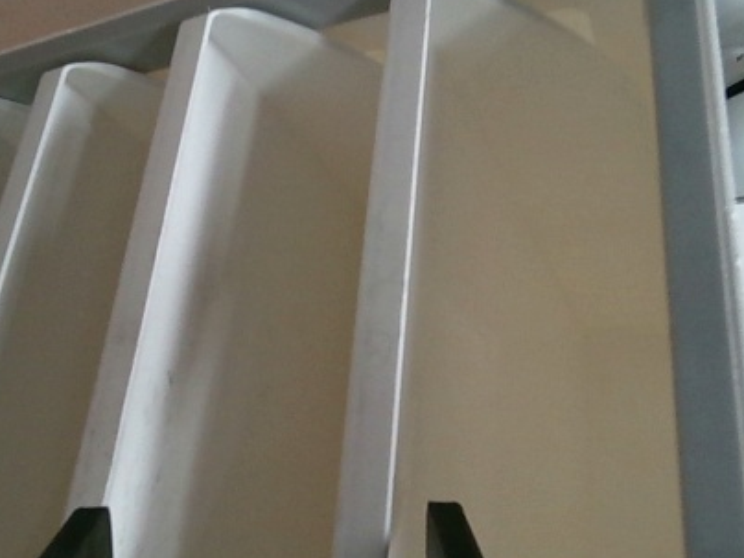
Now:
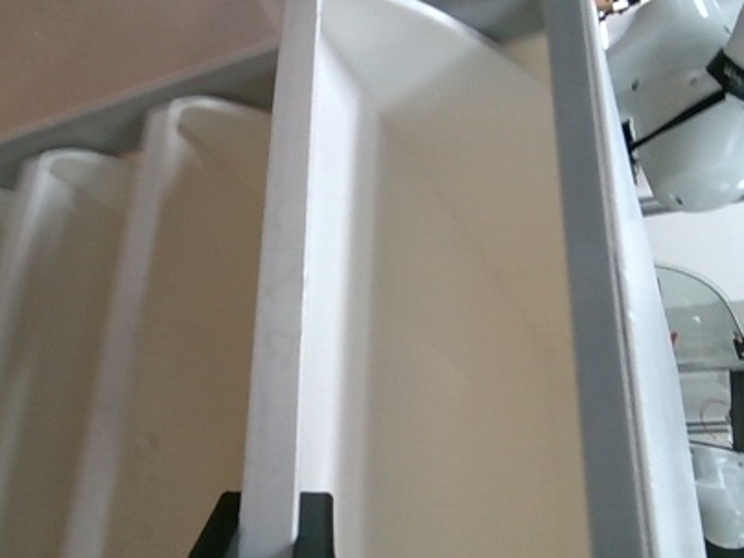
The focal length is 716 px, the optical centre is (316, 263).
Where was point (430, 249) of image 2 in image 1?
[493, 158]
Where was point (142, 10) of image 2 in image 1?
out of view
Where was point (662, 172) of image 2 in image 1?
hidden
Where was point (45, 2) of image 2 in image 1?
out of view
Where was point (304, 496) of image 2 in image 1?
moved
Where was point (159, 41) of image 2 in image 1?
out of view
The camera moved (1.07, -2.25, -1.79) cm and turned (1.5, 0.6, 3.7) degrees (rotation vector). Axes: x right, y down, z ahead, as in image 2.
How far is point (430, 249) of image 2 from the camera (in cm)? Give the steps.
Same point in image 1: (493, 158)
Lens distortion: small
Without the rotation = (493, 158) rotated by (-1.5, -0.6, -3.7) degrees = (478, 166)
Shift in y = 166 - 249 = -83 px
Pixels from centre = 166 - 263 = -97 px
Depth = (focal length * move down - pixels from centre * move ahead) / shift = (716 * (-2.25) - (-97) * (-1.79)) / (-83) = (-1611 - 173.63) / (-83) = -1784.63 / (-83) = 21.5 cm
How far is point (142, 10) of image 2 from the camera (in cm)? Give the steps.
Same point in image 1: out of view, so can't triangulate
Depth by eye: about 50.1 cm
